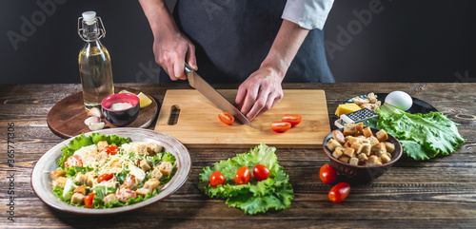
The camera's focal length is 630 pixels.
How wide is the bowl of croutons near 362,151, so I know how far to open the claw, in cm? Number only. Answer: 15
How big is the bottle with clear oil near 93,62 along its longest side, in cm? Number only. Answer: 23
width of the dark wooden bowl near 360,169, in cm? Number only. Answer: 14
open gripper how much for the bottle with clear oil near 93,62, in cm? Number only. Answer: 7
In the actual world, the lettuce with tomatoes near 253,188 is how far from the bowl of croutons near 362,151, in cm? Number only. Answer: 22
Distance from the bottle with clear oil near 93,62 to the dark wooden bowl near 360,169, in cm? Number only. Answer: 68
